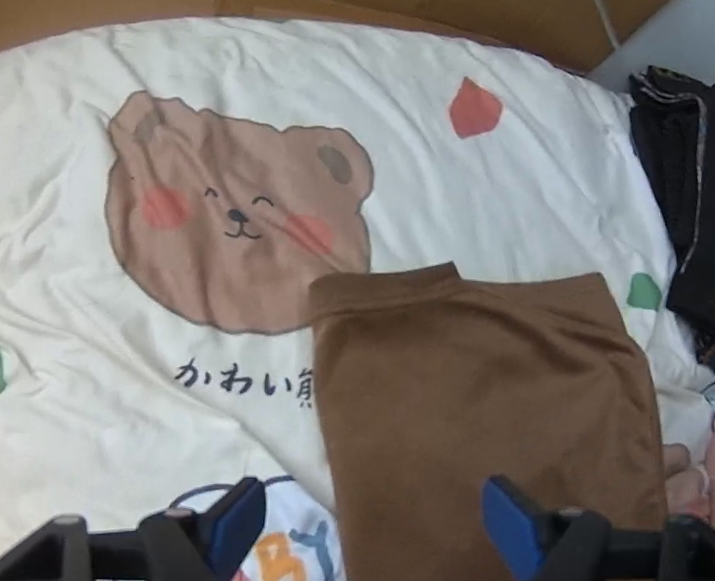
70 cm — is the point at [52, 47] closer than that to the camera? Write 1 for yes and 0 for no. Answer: 1
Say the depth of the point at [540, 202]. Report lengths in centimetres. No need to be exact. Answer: 45
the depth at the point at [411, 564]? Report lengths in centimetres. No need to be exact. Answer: 30
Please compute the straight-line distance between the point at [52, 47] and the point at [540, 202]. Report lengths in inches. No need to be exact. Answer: 18
